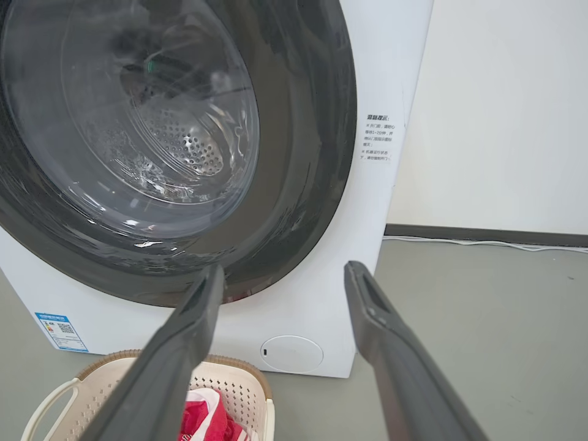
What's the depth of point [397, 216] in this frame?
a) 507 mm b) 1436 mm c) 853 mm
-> c) 853 mm
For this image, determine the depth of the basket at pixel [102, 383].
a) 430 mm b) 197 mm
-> a) 430 mm
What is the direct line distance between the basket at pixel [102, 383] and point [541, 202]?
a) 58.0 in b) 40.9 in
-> b) 40.9 in
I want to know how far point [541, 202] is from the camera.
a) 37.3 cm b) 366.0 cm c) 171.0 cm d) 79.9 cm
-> d) 79.9 cm
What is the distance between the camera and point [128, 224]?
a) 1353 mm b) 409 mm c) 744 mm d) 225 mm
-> b) 409 mm
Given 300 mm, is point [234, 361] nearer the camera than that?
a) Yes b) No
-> b) No
